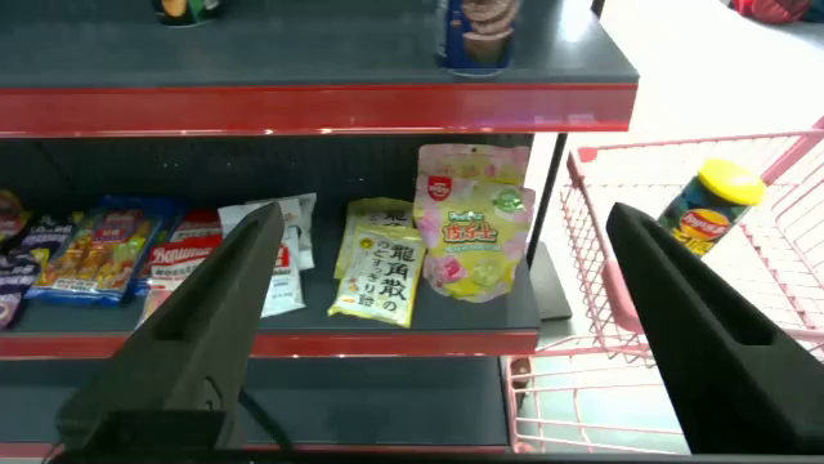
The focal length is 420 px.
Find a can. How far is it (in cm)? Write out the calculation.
Location: (708, 208)
Opposite edges: (689, 183), (735, 223)
Size in pixels = √((735 - 689)² + (223 - 183)²) = 61 px
Physical size ≈ 6.2 cm
Distance = focal length × physical size / size in pixels = 420 × 6.2 / 61 = 42.7 cm
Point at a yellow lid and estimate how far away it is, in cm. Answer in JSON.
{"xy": [725, 178], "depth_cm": 43.8}
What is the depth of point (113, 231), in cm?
76.7
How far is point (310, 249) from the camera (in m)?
0.765
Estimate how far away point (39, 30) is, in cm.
46.4
